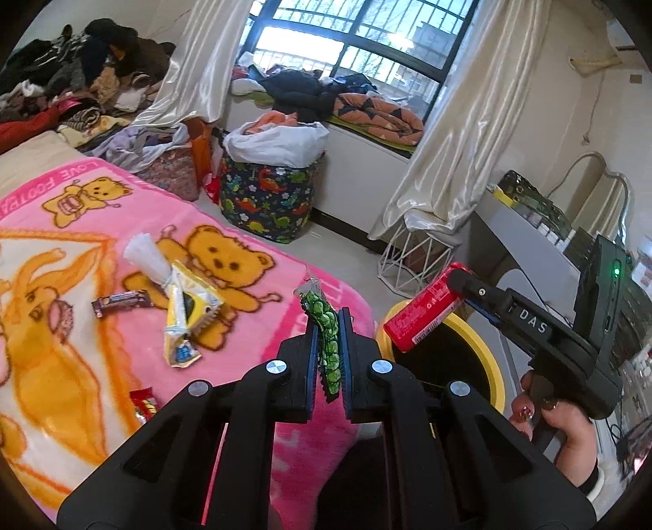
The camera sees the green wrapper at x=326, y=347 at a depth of 9.9 centimetres.
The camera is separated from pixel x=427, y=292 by 20.9 centimetres.
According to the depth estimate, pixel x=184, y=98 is 115.1 centimetres from the camera.
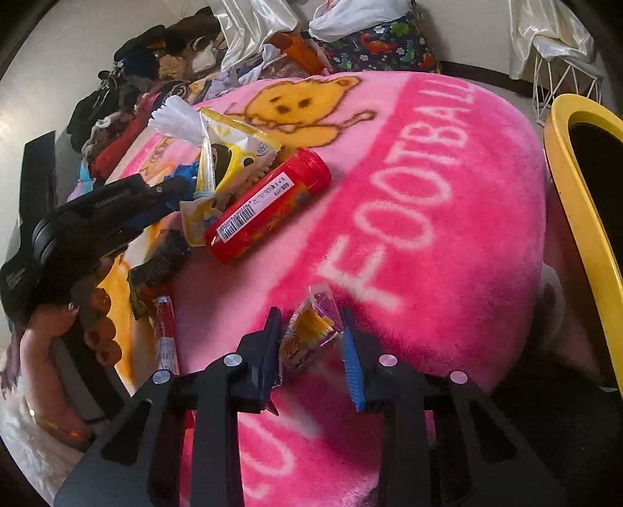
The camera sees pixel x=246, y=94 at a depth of 28.9 centimetres.
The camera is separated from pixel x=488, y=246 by 10.3 centimetres.
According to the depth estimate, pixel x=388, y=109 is 17.5 centimetres from the camera.
